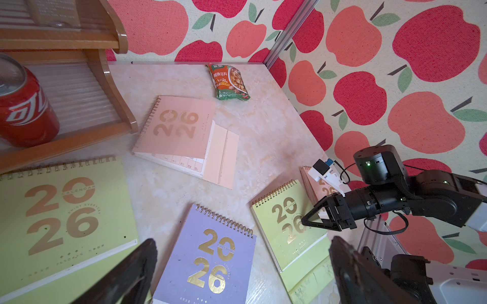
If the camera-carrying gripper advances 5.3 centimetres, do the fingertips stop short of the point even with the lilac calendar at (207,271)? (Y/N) Y.
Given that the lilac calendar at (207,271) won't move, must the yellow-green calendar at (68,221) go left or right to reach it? Right.
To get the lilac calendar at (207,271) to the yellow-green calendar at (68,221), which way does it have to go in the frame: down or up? Up.
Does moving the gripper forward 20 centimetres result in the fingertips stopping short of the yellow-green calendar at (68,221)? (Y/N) N.
